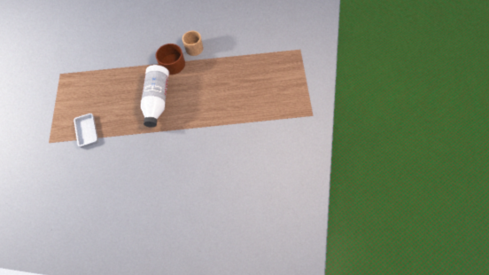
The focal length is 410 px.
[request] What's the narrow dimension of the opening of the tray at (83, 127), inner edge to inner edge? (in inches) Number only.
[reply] 1.6
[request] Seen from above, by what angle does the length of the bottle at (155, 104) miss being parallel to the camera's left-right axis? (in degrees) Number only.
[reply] 89
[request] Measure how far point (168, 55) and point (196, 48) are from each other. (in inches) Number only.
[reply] 3.2
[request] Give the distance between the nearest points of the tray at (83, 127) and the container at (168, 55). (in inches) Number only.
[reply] 7.9
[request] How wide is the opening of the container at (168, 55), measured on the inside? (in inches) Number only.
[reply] 2.4
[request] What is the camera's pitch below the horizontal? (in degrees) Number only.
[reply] 63
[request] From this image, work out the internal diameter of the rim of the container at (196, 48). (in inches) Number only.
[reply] 1.7
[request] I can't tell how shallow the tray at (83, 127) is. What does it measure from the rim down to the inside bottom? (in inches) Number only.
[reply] 0.4
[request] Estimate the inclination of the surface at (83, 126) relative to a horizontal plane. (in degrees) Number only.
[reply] 0
